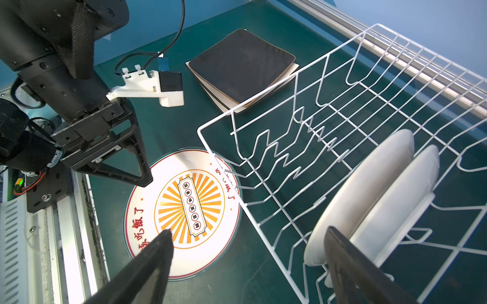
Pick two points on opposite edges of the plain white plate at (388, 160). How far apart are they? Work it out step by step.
Real size ≈ 17.3 cm
Edge pixels: (305, 262), (410, 131)
Size in pixels = sqrt((410 - 305)^2 + (262 - 131)^2) = 168 px
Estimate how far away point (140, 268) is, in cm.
6.8
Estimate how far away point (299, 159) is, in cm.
34.1
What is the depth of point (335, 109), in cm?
39.1
